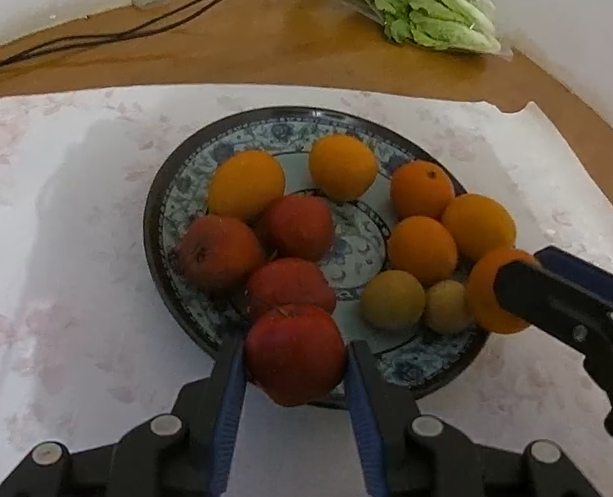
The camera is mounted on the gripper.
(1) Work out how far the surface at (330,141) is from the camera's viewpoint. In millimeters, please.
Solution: 199 millimeters
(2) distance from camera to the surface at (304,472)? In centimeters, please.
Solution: 13.3 centimeters
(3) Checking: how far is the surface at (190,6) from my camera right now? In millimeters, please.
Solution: 368 millimeters
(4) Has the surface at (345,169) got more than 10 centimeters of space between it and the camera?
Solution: yes
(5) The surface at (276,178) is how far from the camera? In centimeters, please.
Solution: 17.7 centimeters
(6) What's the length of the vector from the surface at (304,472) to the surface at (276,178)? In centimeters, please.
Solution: 12.5 centimeters
